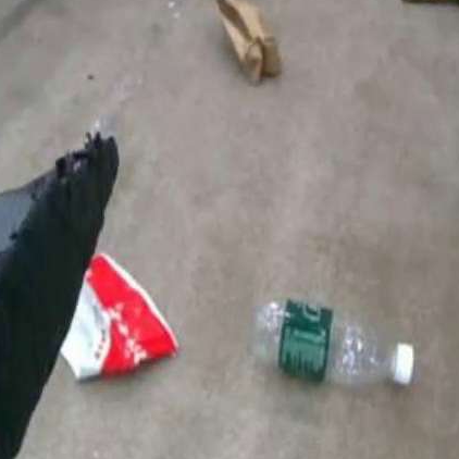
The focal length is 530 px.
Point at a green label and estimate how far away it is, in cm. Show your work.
Position in the image: (307, 324)
Edges: (281, 337), (330, 344)
Size in pixels = sqrt((330 - 281)**2 + (344 - 337)**2) = 49 px
Physical size ~ 5.3 cm
Depth = focal length * physical size / size in pixels = 530 * 5.3 / 49 = 57.3 cm
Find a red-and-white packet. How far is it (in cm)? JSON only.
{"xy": [118, 333], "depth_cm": 59.9}
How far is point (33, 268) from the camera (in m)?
0.082
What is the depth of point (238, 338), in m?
0.643
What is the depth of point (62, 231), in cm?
9.1
